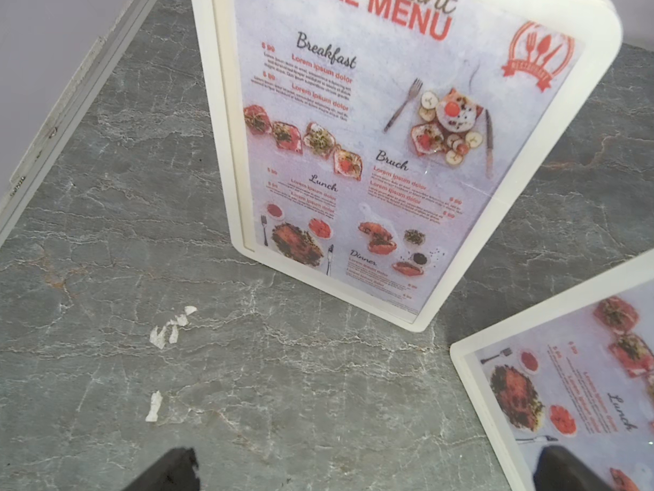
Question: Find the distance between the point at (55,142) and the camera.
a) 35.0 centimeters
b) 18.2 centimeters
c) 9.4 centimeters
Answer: a)

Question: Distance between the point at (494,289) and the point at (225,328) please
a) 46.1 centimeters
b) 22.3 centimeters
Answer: b)

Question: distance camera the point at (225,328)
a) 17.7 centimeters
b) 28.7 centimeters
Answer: b)

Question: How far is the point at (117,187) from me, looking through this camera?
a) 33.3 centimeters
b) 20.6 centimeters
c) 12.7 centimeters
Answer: a)

